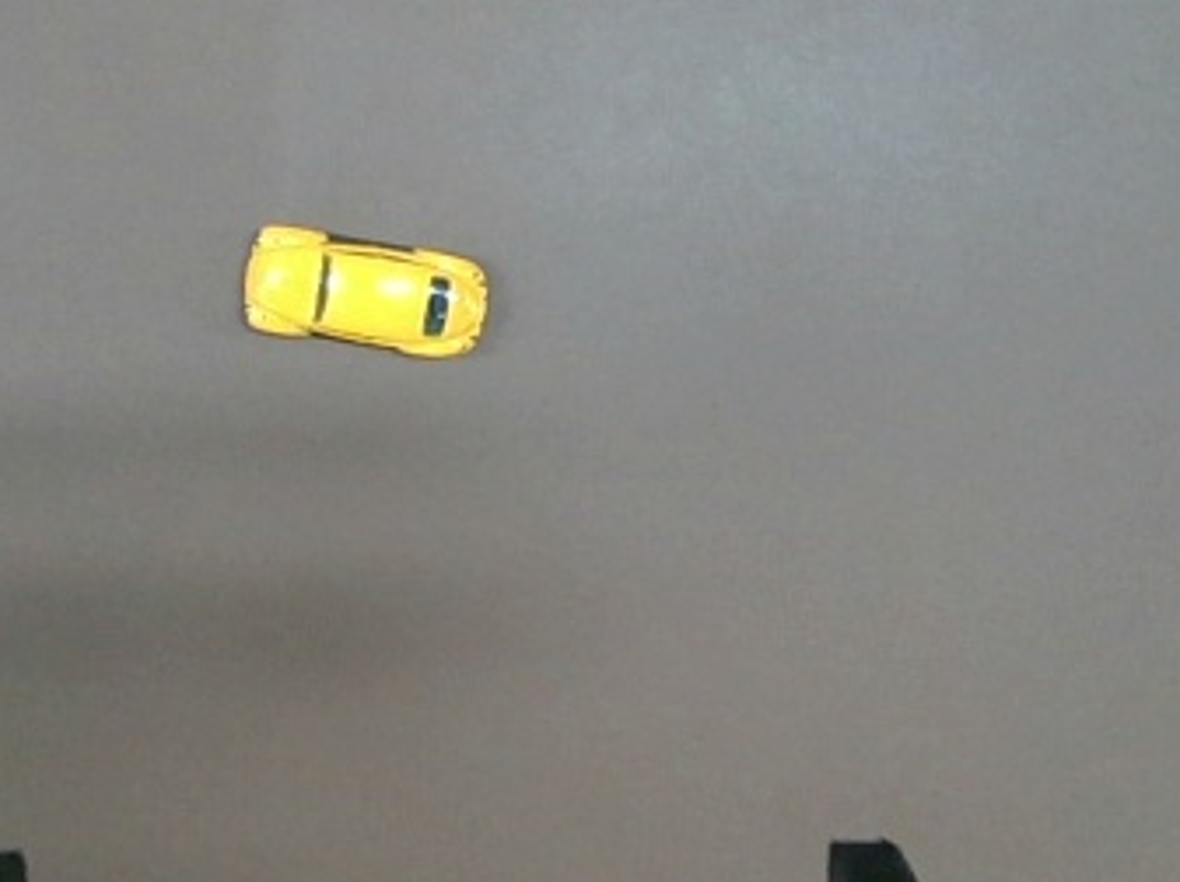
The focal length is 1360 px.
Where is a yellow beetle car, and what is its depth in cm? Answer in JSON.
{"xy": [411, 299], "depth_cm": 57.9}
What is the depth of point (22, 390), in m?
0.615
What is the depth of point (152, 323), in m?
0.612
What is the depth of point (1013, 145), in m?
0.602
